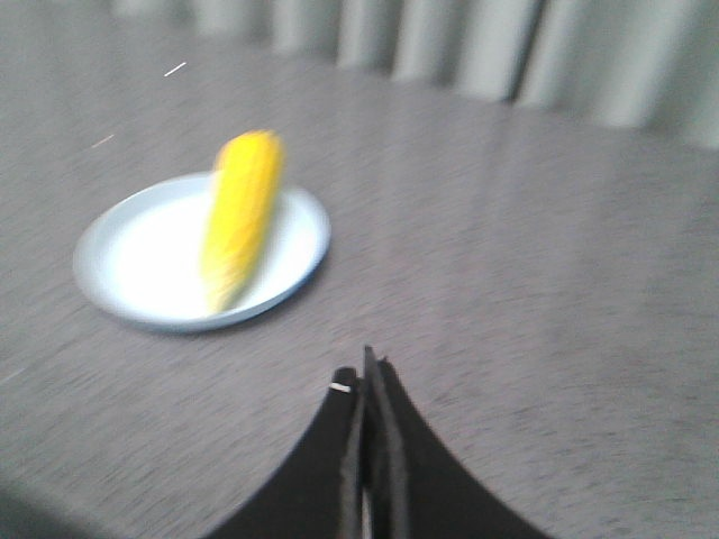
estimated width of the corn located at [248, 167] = 4.7 centimeters
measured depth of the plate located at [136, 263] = 44.3 centimeters
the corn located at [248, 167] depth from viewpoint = 46.0 centimeters
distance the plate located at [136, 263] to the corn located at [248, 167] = 11.8 centimeters
